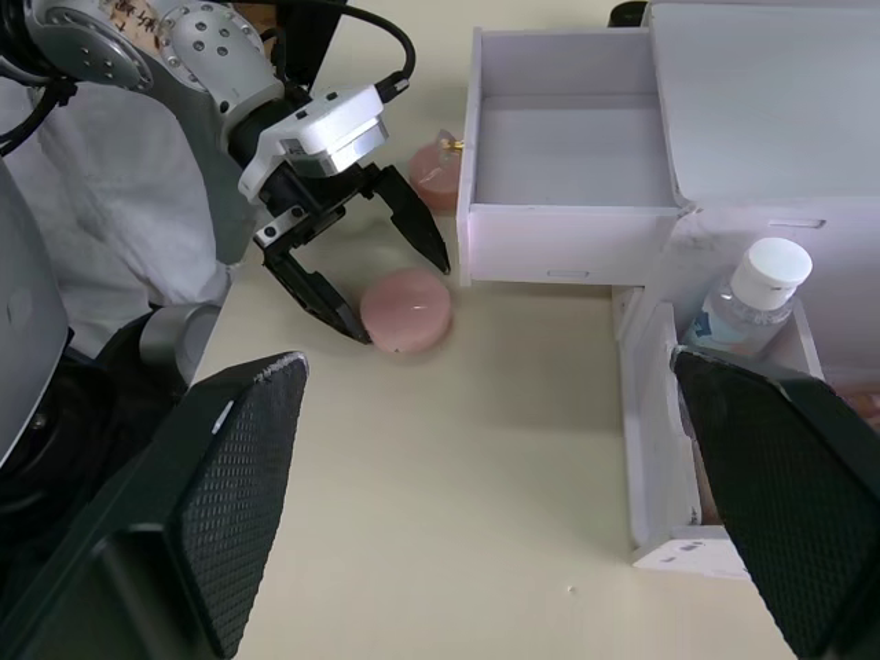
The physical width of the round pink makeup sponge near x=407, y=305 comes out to 2 in.
